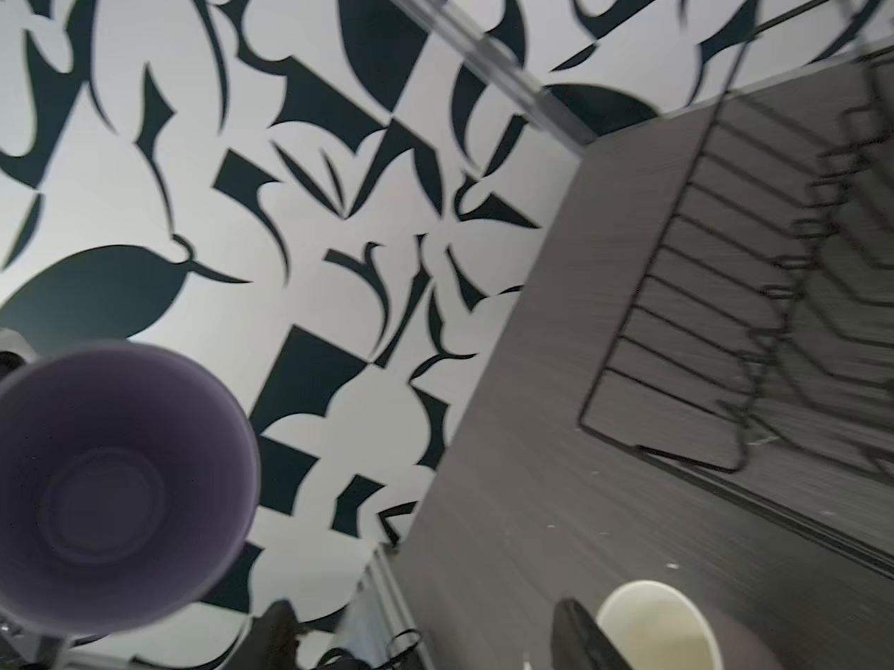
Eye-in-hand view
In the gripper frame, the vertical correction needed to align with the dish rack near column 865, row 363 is 6 cm down.
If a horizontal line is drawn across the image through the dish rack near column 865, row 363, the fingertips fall below it.
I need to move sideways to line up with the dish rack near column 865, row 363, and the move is 30 cm right.
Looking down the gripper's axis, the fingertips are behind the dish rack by 22 cm.
